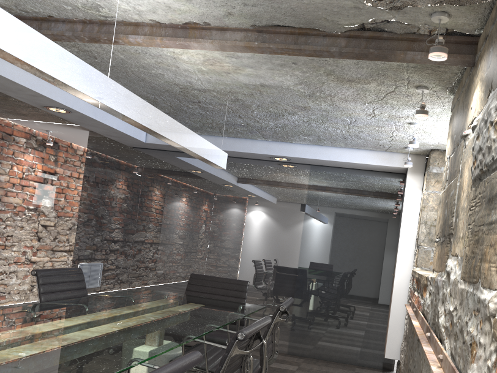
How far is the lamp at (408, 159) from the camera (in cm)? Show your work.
Opposite edges: (411, 147), (407, 167)
Physical size ≈ 18.5 cm
Size in the image = √((411 − 407)² + (167 − 147)²) = 20 px
Focal length ≈ 540 px
Depth = focal length × physical size / size in the image = 540 × 18.5 / 20 = 499.5 cm
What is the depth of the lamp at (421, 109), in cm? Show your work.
Opposite edges: (422, 85), (421, 120)
Physical size ≈ 20.3 cm
Size in the image = √((422 − 421)² + (120 − 85)²) = 35 px
Depth = focal length × physical size / size in the image = 540 × 20.3 / 35 = 313.2 cm
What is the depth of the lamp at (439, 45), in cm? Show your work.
Opposite edges: (440, 11), (437, 61)
Physical size ≈ 20.2 cm
Size in the image = √((440 − 437)² + (61 − 11)²) = 50 px
Depth = focal length × physical size / size in the image = 540 × 20.2 / 50 = 218.2 cm
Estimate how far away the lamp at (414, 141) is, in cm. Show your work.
Opposite edges: (412, 121), (413, 149)
Physical size ≈ 20.8 cm
Size in the image = √((413 − 412)² + (149 − 121)²) = 28 px
Depth = focal length × physical size / size in the image = 540 × 20.8 / 28 = 401.1 cm
